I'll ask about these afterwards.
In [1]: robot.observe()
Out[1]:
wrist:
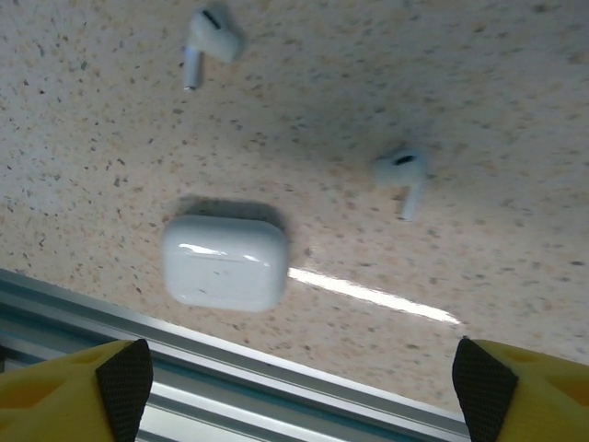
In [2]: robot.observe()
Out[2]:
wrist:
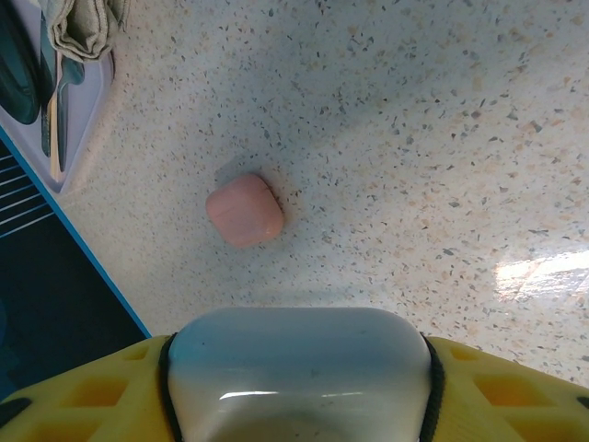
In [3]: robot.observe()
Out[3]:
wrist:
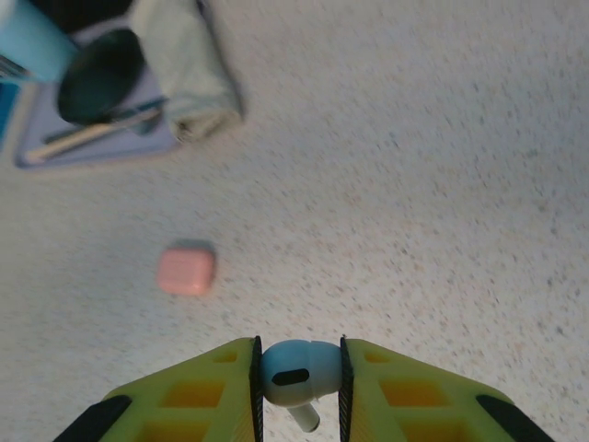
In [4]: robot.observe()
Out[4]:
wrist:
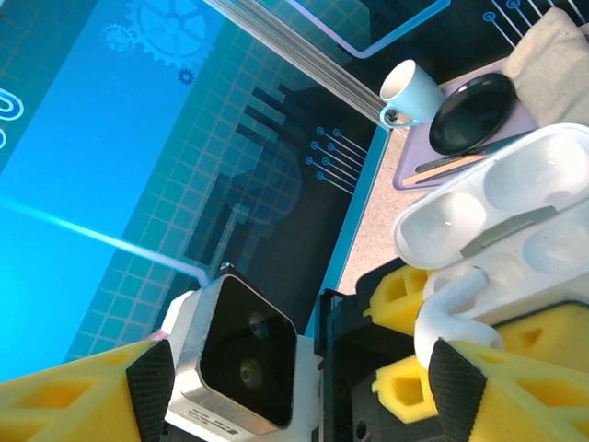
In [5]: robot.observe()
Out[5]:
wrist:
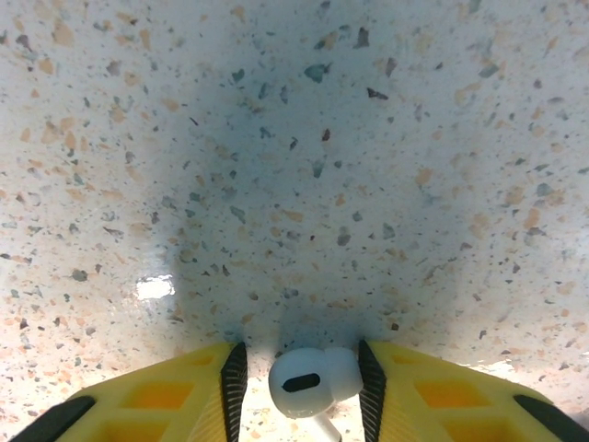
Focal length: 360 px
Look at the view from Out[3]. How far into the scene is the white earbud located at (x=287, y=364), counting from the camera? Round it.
8 cm

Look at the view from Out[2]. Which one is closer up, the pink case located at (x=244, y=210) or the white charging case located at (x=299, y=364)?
the white charging case

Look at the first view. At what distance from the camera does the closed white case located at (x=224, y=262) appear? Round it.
16 cm

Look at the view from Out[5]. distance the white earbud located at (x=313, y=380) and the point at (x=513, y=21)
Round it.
8 cm

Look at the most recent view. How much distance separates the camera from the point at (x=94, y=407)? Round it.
6 cm

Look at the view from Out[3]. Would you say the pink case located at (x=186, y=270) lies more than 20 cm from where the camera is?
yes

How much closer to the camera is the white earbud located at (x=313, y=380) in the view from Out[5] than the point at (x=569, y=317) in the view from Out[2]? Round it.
7 cm

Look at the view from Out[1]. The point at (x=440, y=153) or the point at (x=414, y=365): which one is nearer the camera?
the point at (x=440, y=153)

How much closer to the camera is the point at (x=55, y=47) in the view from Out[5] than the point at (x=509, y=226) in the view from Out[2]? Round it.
9 cm

